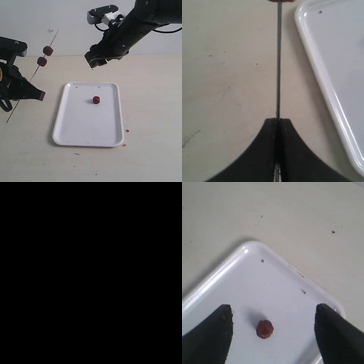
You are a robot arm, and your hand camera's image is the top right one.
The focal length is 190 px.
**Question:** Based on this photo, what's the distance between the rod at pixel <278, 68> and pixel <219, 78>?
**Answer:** about 8.6 cm

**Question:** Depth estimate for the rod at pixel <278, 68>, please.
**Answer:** about 26.6 cm

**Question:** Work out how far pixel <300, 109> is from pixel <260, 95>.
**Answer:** about 5.8 cm

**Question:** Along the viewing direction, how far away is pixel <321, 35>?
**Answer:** about 27.1 cm

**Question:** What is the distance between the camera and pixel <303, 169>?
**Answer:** about 6.7 cm

